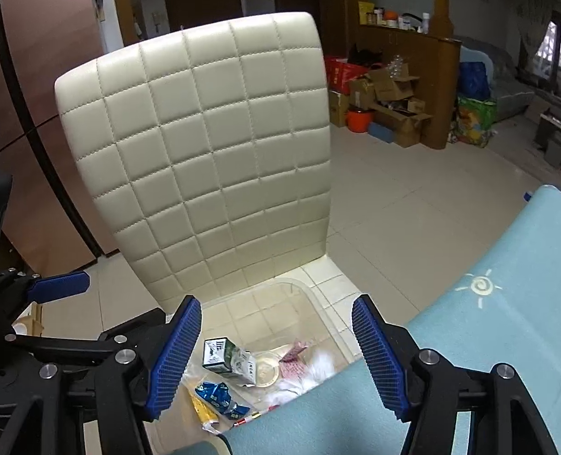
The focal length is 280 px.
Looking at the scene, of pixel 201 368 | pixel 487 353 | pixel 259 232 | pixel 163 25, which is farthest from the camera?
pixel 163 25

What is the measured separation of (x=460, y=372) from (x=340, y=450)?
113mm

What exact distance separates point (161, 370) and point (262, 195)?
0.410 metres

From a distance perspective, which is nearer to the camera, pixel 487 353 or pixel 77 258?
pixel 487 353

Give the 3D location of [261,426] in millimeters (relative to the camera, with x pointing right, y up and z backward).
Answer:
(-12, -131, -152)

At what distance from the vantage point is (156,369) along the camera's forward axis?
0.070m

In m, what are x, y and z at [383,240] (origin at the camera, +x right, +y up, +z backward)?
(0.489, -0.060, -1.286)

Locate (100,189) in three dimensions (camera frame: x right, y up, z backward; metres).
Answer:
(-0.248, 0.054, -0.332)

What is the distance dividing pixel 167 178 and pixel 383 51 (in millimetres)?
2167

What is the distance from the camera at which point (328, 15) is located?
198.7cm

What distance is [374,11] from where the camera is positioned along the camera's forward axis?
1762 millimetres

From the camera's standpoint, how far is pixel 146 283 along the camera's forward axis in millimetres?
466

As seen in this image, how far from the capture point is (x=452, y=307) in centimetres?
19.7

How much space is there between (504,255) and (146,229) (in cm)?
47.5

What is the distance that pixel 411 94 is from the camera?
1.779 m

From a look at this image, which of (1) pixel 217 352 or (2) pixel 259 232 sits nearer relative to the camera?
(1) pixel 217 352

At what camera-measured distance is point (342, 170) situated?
5.690 ft

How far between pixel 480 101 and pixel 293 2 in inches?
91.33

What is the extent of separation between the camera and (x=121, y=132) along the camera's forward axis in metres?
0.317

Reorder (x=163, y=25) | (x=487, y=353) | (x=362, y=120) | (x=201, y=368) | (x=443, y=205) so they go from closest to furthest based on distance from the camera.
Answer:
(x=487, y=353) < (x=201, y=368) < (x=443, y=205) < (x=362, y=120) < (x=163, y=25)

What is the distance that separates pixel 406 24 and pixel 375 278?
75.57 inches

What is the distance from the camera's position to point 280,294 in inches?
16.50

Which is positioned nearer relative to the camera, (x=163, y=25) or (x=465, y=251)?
(x=465, y=251)
